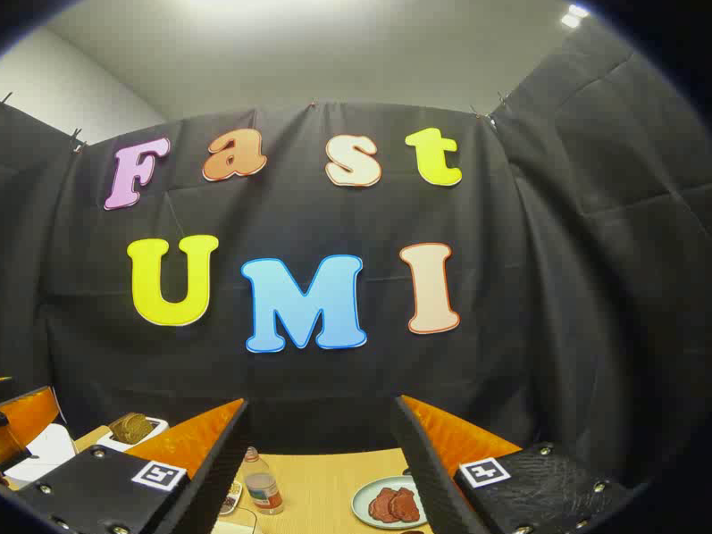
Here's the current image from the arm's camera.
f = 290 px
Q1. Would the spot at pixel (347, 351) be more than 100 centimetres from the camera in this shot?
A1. No.

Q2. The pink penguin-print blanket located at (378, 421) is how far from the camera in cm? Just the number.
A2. Pink penguin-print blanket not found.

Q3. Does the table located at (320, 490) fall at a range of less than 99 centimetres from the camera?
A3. Yes.

